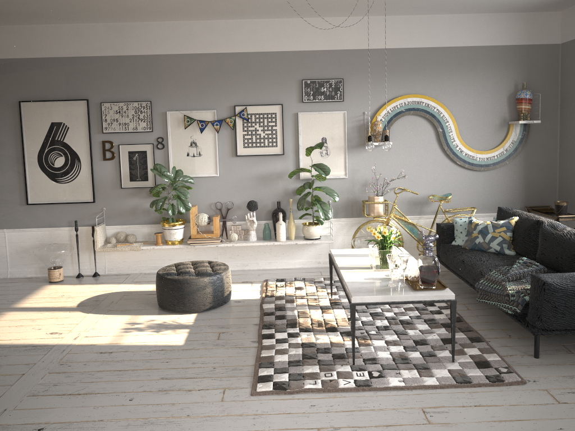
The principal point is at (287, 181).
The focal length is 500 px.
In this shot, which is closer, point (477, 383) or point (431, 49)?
point (477, 383)

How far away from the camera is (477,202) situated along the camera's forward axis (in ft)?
20.0

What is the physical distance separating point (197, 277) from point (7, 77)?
349cm

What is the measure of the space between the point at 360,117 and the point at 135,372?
3810 millimetres

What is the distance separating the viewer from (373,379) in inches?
127

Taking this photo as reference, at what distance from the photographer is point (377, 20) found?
5881mm

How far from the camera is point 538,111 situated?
6.02 metres

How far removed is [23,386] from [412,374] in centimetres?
259

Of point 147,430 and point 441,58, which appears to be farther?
point 441,58

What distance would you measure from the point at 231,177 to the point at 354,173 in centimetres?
149

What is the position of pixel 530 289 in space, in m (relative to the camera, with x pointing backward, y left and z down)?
(-3.54, -1.73, 0.77)

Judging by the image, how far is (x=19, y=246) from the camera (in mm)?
6038

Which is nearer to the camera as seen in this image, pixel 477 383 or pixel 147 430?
pixel 147 430

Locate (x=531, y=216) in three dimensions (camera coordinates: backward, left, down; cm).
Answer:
(-478, -235, 34)

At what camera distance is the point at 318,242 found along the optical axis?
19.0ft

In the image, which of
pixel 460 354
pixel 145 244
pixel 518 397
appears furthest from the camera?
pixel 145 244

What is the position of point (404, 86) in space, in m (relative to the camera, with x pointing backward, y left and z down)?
(-5.96, -1.40, -1.15)

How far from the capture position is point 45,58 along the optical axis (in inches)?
230

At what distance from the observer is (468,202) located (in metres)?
6.10

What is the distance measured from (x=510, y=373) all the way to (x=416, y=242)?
292 centimetres

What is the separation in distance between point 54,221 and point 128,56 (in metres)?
2.18

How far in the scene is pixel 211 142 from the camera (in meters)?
5.95

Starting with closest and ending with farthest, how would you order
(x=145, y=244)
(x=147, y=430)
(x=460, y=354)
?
1. (x=147, y=430)
2. (x=460, y=354)
3. (x=145, y=244)
